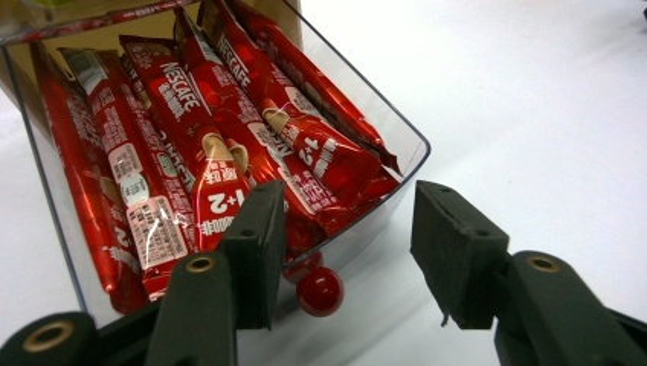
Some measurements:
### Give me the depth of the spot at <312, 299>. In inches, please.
Roughly 4.0 inches from the viewpoint.

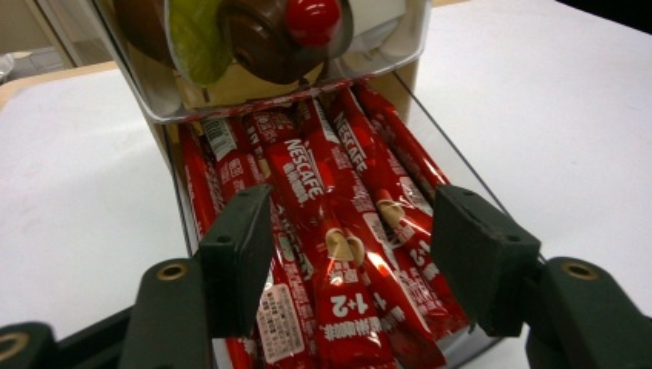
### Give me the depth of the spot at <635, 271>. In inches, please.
Roughly 7.3 inches from the viewpoint.

